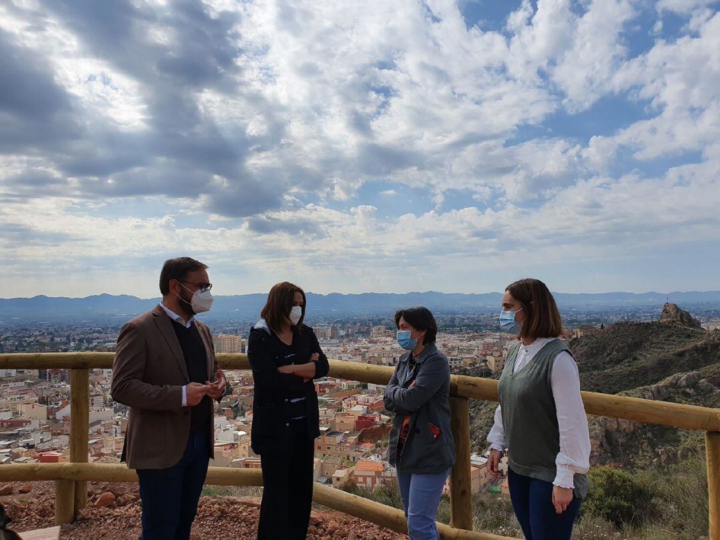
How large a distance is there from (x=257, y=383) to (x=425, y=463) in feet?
3.51

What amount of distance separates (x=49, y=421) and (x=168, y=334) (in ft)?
6.55

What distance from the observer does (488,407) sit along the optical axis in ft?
16.7

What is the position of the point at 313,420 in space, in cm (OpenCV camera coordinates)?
(-29, 93, 298)

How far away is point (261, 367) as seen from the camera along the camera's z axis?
286 centimetres

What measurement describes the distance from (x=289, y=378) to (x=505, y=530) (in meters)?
1.84

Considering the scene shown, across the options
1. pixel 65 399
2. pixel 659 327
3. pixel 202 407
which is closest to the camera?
pixel 202 407

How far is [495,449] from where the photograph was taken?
8.50 feet

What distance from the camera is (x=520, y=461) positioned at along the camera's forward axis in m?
2.32

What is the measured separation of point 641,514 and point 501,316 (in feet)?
6.55

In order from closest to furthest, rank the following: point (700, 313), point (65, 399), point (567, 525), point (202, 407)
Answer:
point (567, 525) → point (202, 407) → point (65, 399) → point (700, 313)

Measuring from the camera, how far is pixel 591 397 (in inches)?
101

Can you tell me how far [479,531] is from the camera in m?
3.23

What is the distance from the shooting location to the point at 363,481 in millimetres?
3686

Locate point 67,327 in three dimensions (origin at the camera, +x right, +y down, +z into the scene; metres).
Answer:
(-14.87, 2.93, 24.50)

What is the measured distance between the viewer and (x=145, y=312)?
2680 mm

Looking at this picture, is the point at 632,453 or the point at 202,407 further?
the point at 632,453

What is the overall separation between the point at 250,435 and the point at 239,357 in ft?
2.27

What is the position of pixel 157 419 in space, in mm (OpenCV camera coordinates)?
(-1074, 792, 2555)

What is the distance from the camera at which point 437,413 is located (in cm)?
274

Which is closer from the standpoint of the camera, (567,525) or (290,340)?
(567,525)

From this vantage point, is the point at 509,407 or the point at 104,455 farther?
the point at 104,455

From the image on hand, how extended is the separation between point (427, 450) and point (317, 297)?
57861 millimetres
